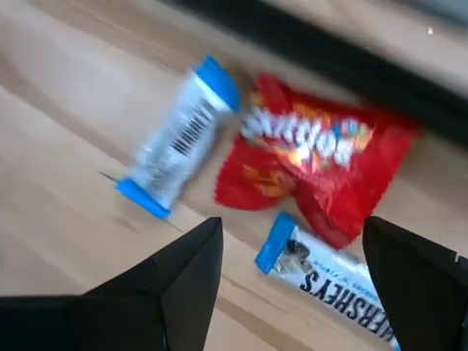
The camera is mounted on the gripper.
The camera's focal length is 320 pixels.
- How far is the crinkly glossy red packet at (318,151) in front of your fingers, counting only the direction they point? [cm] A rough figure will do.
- 4 centimeters.
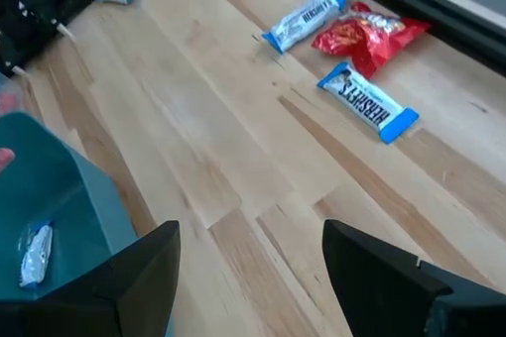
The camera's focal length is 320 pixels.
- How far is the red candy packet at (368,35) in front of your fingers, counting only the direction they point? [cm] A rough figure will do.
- 22 centimeters.
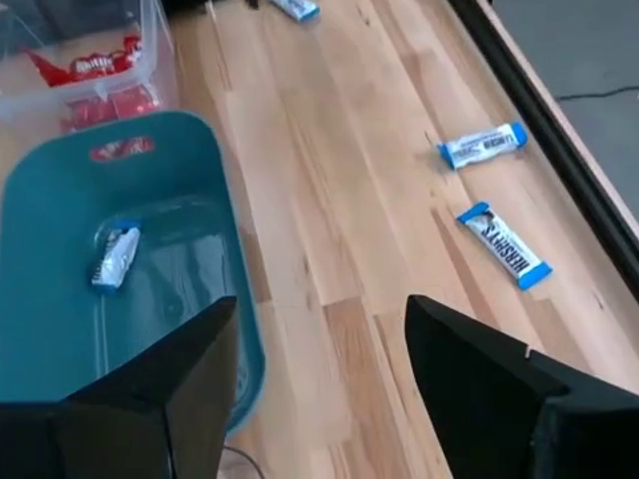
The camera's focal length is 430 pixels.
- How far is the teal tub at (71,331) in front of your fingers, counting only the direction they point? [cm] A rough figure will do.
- 24 centimeters.
